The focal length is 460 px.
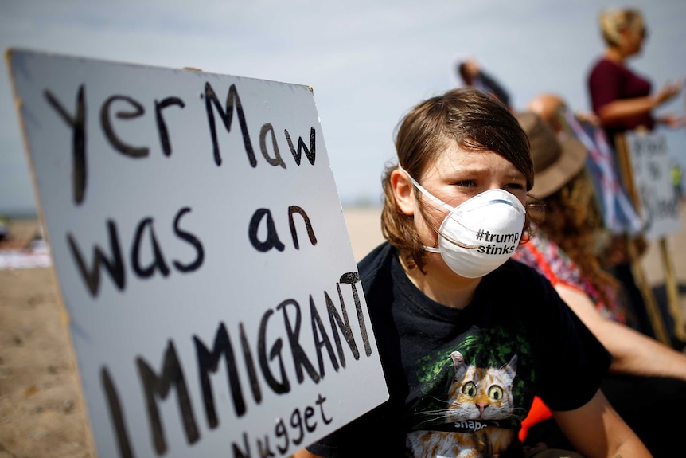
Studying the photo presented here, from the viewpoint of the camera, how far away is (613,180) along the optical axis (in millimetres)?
3992

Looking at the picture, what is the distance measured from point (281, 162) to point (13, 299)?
21.6 ft

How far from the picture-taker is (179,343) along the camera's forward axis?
0.91 m

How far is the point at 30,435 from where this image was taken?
2.83 metres

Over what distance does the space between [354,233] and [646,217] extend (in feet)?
31.2

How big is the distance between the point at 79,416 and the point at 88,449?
0.48 meters

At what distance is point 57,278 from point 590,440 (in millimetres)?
1677

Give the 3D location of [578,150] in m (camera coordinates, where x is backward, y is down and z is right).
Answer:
(-2.76, -0.47, 1.41)

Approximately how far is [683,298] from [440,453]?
244 inches

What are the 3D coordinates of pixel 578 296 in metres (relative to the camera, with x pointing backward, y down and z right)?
(-1.99, 0.29, 1.02)

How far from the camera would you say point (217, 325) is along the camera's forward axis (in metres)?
0.97

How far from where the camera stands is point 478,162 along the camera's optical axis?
1.35 m

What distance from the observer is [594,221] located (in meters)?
2.79

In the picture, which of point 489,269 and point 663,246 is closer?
point 489,269

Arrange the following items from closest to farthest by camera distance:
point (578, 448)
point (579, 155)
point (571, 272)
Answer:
point (578, 448)
point (571, 272)
point (579, 155)

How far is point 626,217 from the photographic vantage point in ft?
13.1

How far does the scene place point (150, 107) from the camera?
962 millimetres

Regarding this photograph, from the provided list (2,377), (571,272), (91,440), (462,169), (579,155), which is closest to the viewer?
(91,440)

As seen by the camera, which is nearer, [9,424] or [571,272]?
[571,272]

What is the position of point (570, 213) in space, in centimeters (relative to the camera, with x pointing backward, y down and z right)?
(-254, -8, 126)

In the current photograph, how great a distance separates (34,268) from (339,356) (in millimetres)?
9048

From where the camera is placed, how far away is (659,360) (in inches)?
75.9

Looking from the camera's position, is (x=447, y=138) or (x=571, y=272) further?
(x=571, y=272)
